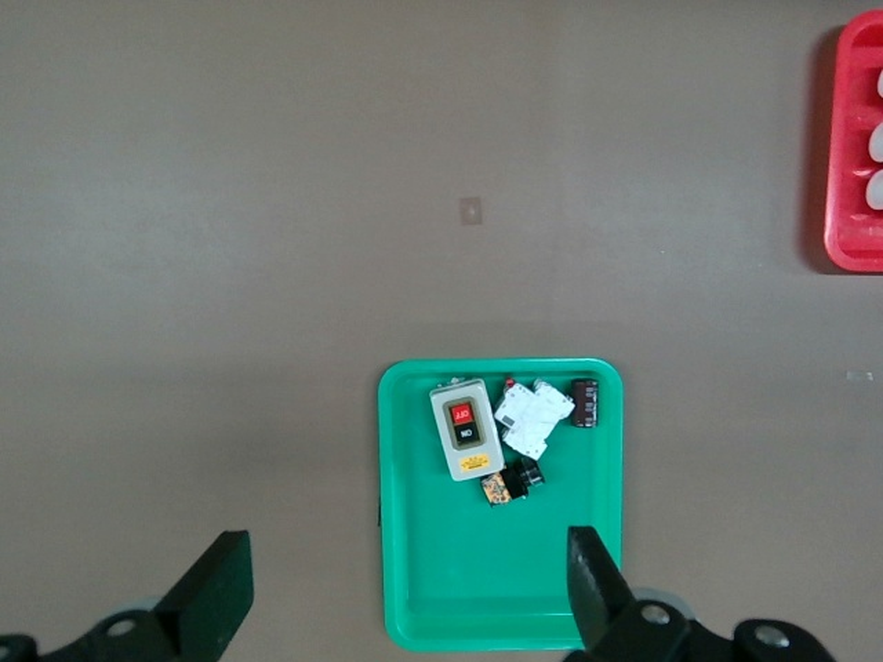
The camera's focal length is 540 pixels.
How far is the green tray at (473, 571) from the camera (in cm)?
59.6
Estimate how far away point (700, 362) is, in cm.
59.8
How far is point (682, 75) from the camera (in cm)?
56.8
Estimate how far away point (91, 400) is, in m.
0.60
